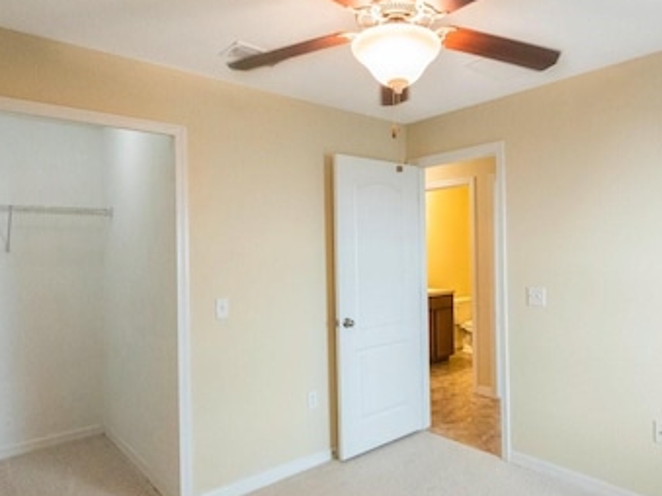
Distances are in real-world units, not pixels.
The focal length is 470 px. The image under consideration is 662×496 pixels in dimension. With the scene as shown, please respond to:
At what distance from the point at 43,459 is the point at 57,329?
0.93 m

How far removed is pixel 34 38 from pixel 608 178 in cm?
294

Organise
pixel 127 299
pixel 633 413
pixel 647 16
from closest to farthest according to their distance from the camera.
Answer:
1. pixel 647 16
2. pixel 633 413
3. pixel 127 299

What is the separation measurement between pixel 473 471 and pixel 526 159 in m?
2.05

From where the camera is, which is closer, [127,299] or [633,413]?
[633,413]

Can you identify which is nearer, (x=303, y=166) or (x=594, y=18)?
(x=594, y=18)

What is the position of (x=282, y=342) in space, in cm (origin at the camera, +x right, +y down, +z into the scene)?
(-27, 61, 310)

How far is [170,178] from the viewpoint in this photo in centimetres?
281

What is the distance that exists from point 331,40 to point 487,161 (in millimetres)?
3033

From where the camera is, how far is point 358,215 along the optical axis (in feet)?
10.9

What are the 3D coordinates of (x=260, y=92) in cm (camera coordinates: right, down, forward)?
(-40, -96, 302)

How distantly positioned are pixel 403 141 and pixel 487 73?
4.06ft

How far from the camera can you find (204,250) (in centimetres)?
283

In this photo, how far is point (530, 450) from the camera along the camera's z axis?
2.85 metres

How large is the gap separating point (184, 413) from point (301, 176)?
1.57 meters

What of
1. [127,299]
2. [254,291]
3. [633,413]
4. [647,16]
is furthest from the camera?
[127,299]

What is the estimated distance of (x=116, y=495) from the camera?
307 centimetres

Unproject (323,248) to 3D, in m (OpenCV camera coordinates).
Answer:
(-0.02, 0.01, 3.30)

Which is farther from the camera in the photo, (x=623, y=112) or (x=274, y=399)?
(x=274, y=399)

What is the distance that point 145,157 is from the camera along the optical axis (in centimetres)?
323

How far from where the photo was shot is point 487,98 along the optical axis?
3.01 meters

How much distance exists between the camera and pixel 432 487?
2754 mm

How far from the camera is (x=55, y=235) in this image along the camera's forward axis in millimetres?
4037
